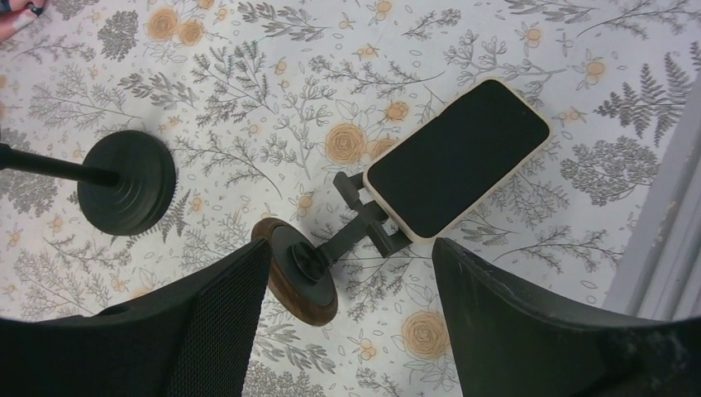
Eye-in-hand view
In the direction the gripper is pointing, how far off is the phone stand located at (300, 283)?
Approximately 36 millimeters.
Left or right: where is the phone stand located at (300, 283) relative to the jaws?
For the phone stand located at (300, 283), it's left.
